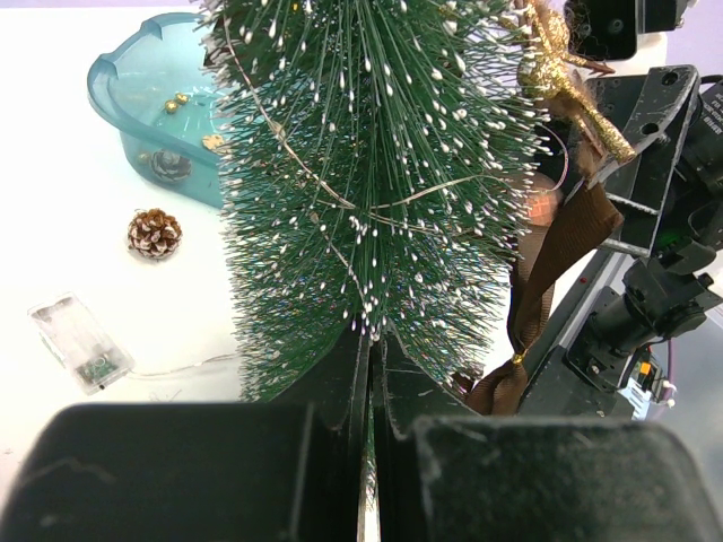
Is the breadth of the pine cone at (154, 230) smaller than 9 cm?
yes
Camera-to-pine cone at (154, 230) range? Roughly is fine.
around 38 cm
